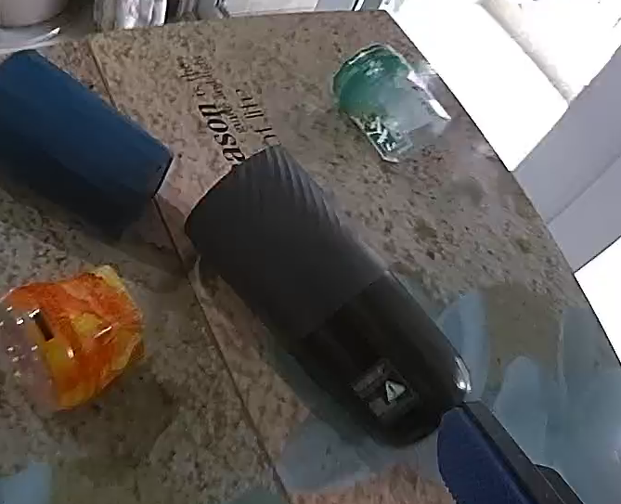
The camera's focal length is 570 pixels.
(1) depth from camera for point column 589, row 46
Options: 226.7 cm | 42.6 cm | 74.4 cm | 129.9 cm
Solution: 226.7 cm
(2) How far away does point column 249, row 493 sit from the point where this was shot?
Options: 29.1 cm | 57.6 cm
Solution: 29.1 cm
(3) For this image, determine the depth of point column 425, row 319.
Options: 30.6 cm | 14.3 cm | 3.1 cm | 6.7 cm
Solution: 30.6 cm
(4) Is it more than 20 cm from the camera to point column 116, row 96?
Options: No | Yes
Solution: Yes
(5) Quick one: point column 275, row 116 or point column 402, row 395, which is farther out from the camera?
Options: point column 402, row 395 | point column 275, row 116
Solution: point column 275, row 116
(6) How far apart are point column 275, row 116 and point column 425, row 319 in real space, point to point?
Options: 21.1 cm | 5.7 cm | 2.9 cm | 10.9 cm
Solution: 21.1 cm
(7) What's the depth of point column 413, row 89 in this frame?
Options: 41.2 cm | 10.5 cm | 81.5 cm | 20.8 cm
Solution: 41.2 cm
